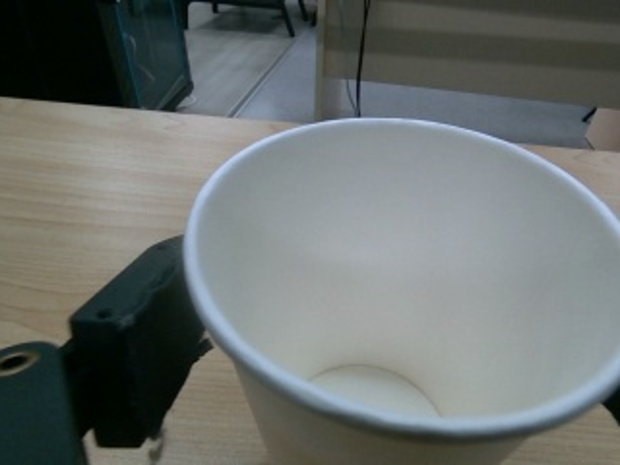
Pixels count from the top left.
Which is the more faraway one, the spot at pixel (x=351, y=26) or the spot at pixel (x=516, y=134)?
spot at pixel (x=516, y=134)
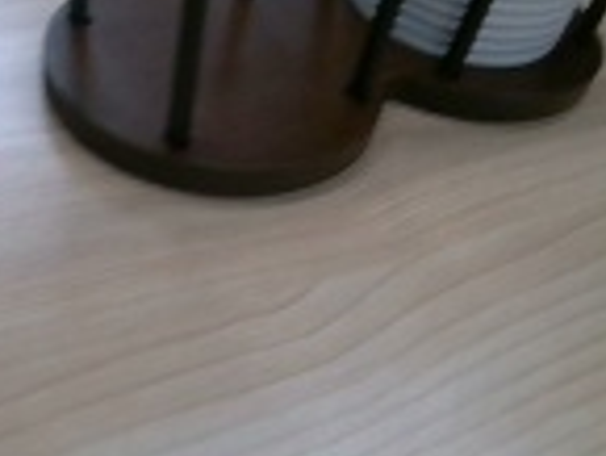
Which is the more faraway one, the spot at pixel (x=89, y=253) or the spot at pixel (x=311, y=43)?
spot at pixel (x=311, y=43)
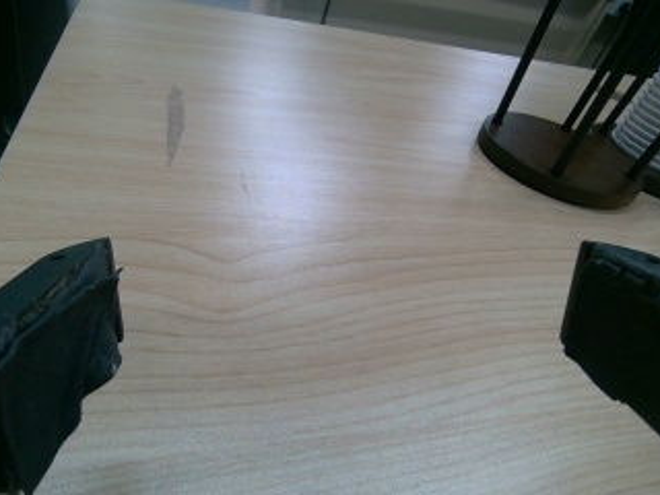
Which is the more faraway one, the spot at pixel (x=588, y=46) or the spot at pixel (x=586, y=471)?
spot at pixel (x=588, y=46)
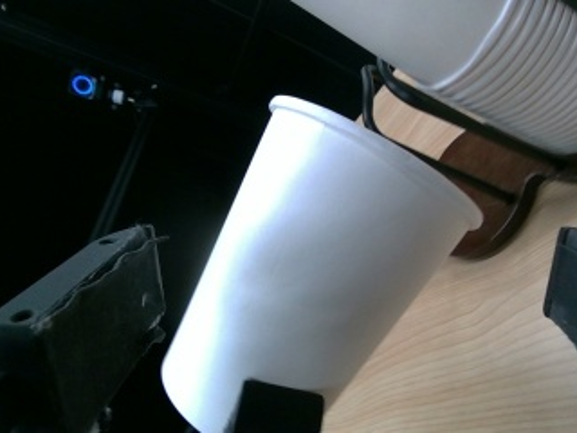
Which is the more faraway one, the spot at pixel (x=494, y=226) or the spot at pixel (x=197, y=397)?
spot at pixel (x=494, y=226)
